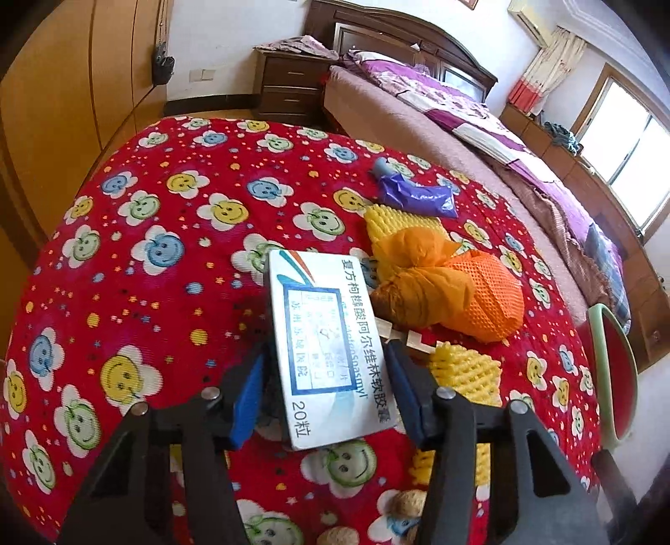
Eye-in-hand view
From the lens, the white medicine box @ (x=331, y=356) is about 10.2 cm away.
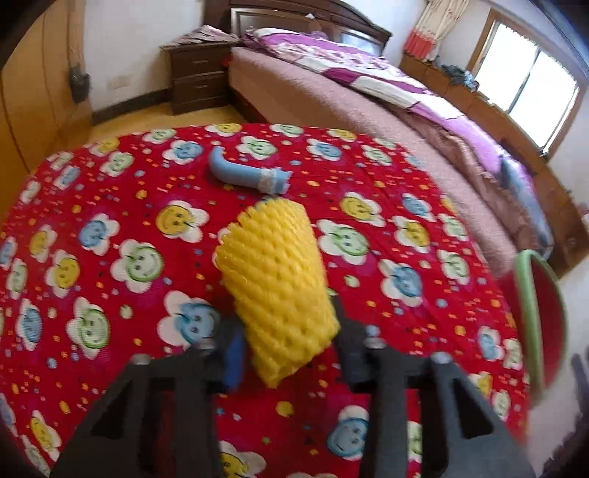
From the lens, the blue tube @ (x=247, y=173) is about 16.4 cm away.
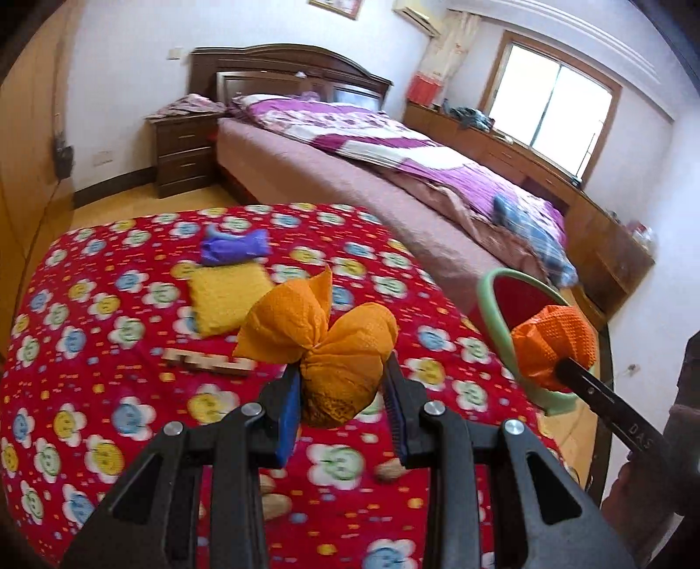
From the lens, the crumpled orange paper wad @ (x=332, y=345) is about 10.1 cm away.
